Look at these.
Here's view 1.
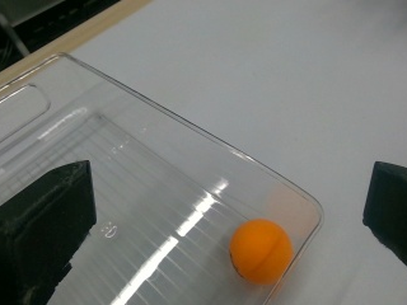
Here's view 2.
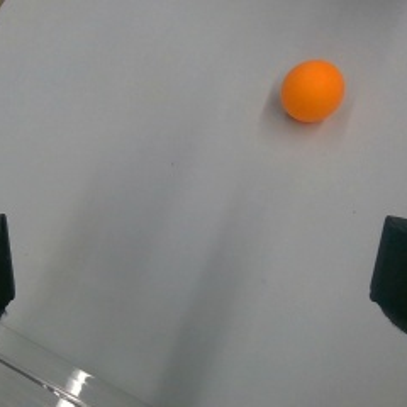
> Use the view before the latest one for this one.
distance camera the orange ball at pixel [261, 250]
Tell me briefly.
The orange ball at pixel [261, 250] sits 16.2 centimetres from the camera.
